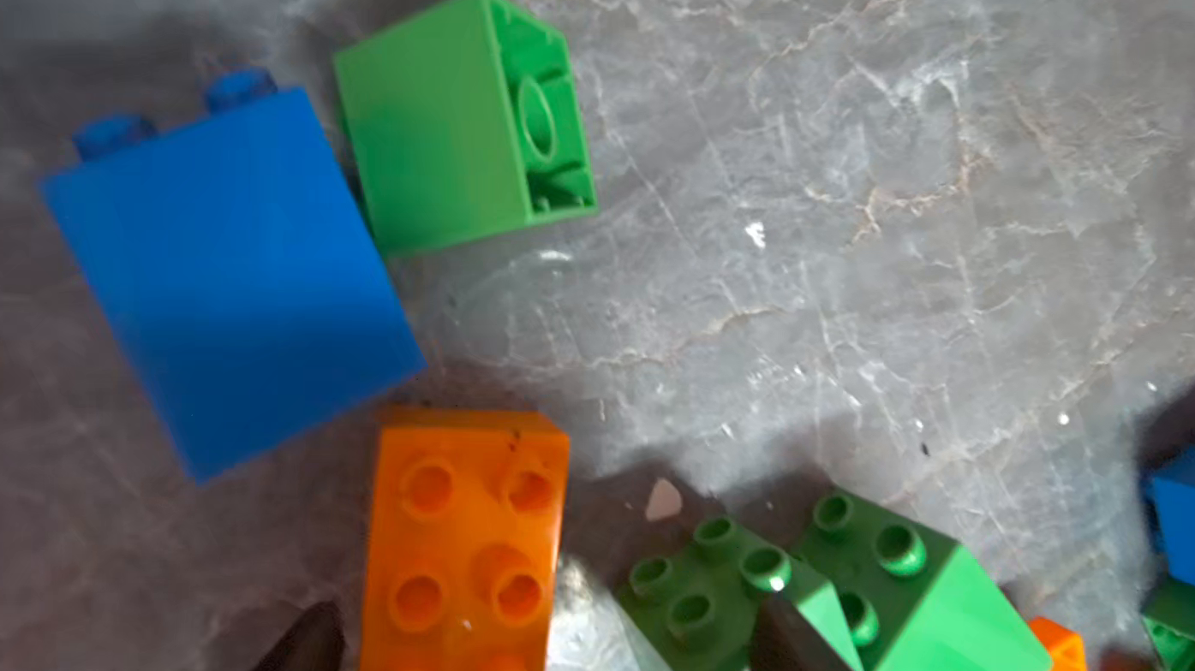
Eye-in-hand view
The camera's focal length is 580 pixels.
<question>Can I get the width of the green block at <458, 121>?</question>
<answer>about 0.042 m</answer>
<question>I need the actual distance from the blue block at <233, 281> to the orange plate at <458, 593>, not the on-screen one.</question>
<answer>about 0.052 m</answer>
